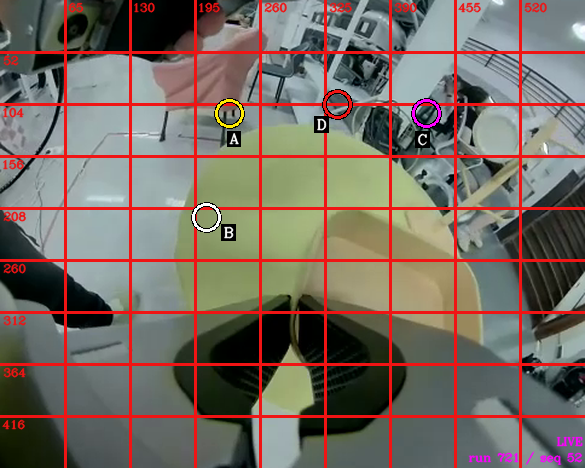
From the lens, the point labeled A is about 58.9 in away.
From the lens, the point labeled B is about 9.3 in away.
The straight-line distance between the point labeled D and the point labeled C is 40.3 in.
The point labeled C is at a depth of 47.1 in.
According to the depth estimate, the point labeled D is 71.0 in from the camera.
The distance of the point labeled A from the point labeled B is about 70.0 in.
